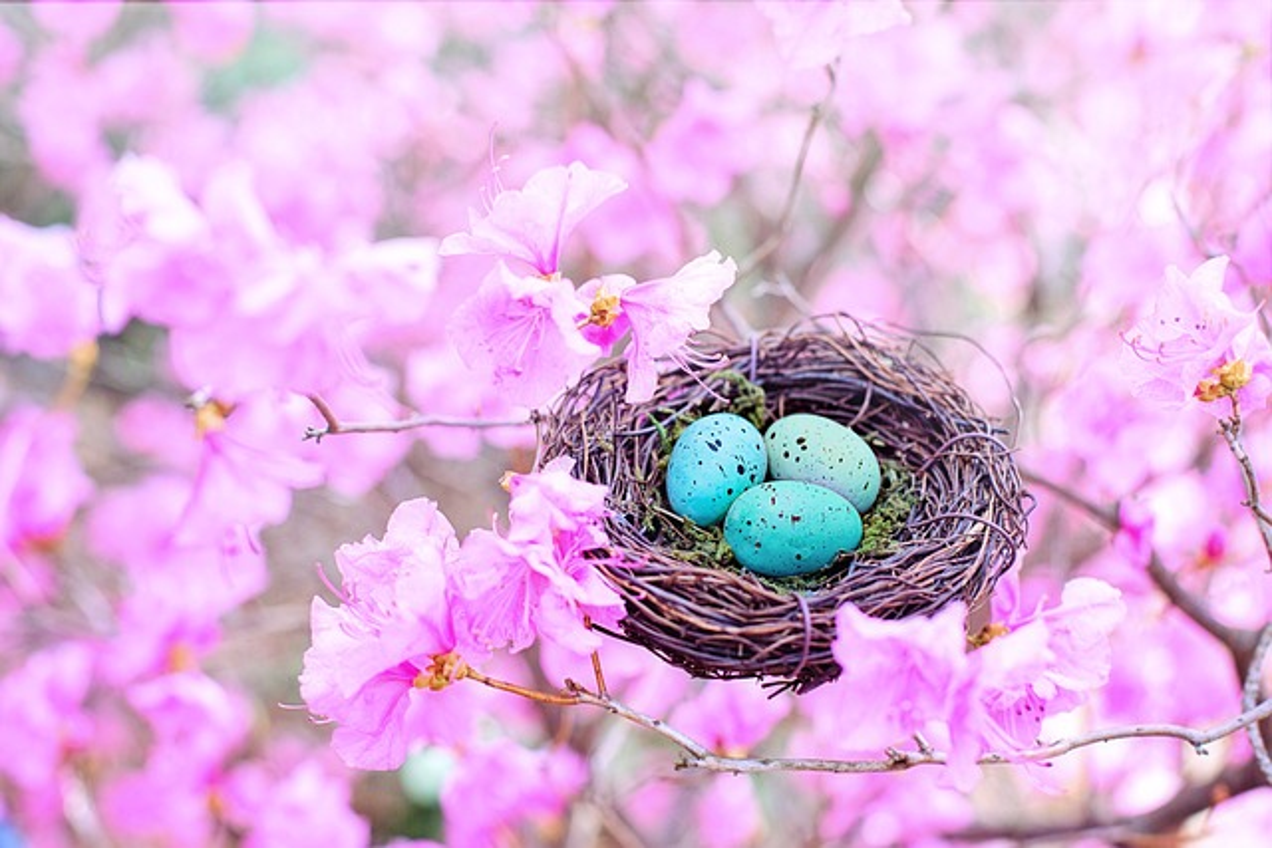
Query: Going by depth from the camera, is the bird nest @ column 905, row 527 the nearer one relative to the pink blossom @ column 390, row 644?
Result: no
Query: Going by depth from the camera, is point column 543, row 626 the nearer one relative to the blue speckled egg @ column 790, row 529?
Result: yes
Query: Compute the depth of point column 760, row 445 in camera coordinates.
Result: Depth: 41.0 cm.
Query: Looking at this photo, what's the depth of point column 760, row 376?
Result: About 42.1 cm.
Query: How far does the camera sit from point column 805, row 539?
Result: About 39.1 cm.
